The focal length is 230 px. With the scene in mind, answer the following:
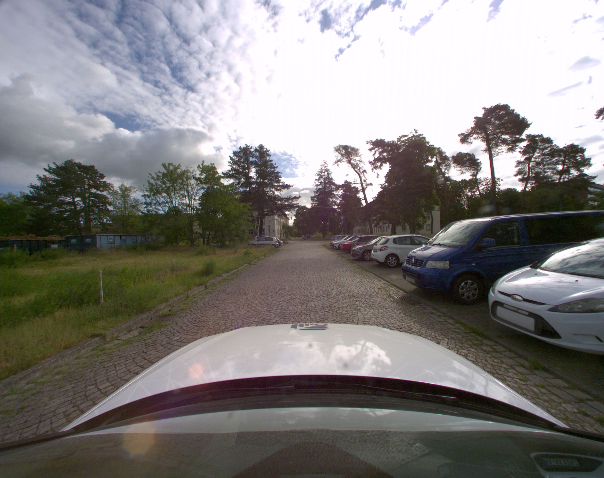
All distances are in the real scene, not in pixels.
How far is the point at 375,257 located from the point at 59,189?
2596 inches

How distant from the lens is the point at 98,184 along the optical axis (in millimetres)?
54559

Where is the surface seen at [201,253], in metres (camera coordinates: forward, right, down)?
(18.76, -8.70, 1.25)

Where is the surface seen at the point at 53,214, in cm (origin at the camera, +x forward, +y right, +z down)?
(4585, -5130, -461)

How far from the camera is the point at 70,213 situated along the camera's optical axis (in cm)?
4304

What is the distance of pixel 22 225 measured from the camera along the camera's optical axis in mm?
42450

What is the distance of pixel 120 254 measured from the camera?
1862cm

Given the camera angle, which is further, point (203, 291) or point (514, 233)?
point (203, 291)

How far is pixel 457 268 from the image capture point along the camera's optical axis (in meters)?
4.99

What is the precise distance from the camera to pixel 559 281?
10.2ft

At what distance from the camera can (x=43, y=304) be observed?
4.25 metres

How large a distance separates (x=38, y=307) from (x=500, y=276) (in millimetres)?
8175

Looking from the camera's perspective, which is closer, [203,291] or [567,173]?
[203,291]

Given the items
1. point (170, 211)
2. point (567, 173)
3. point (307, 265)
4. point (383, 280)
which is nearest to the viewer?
point (383, 280)

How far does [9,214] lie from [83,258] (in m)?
63.8

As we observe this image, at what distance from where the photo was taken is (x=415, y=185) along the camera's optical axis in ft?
89.9

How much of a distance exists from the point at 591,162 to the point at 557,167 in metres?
8.38

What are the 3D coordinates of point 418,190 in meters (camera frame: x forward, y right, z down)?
(26.05, 12.99, -5.31)

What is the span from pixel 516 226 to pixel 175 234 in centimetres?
2640

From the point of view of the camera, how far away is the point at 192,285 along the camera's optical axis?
22.4 ft

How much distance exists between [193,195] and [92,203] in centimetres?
4083

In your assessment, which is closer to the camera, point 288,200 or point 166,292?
point 166,292

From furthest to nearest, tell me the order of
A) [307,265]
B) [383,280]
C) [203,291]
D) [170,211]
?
[170,211]
[307,265]
[383,280]
[203,291]
